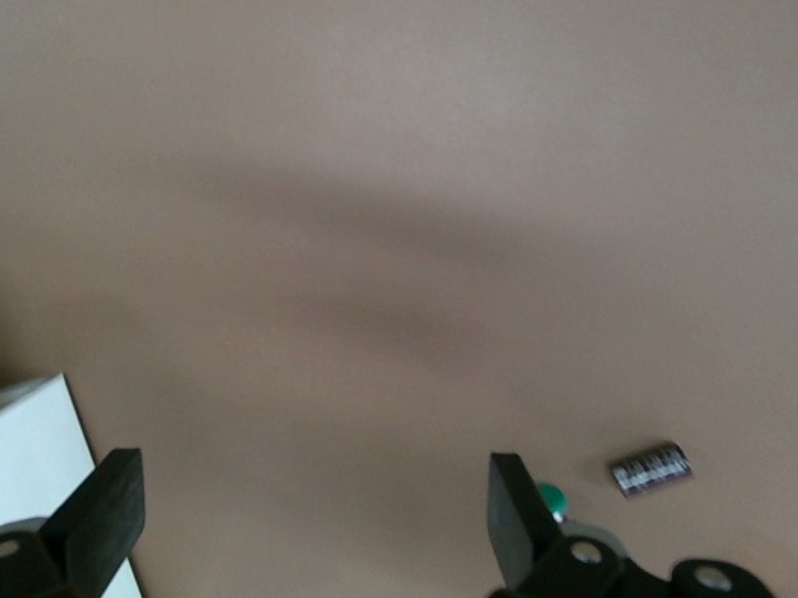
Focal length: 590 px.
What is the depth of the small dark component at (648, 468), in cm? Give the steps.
Actual size: about 6.5 cm
Edge pixels: (614, 481), (686, 456)
Size in the image = sqrt((686 - 614)^2 + (481 - 456)^2) = 76 px
Distance from the camera = focal length * actual size / size in the image = 590 * 6.5 / 76 = 50.5 cm
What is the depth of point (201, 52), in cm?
50.5
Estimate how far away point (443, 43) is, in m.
0.482
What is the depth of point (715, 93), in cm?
46.5
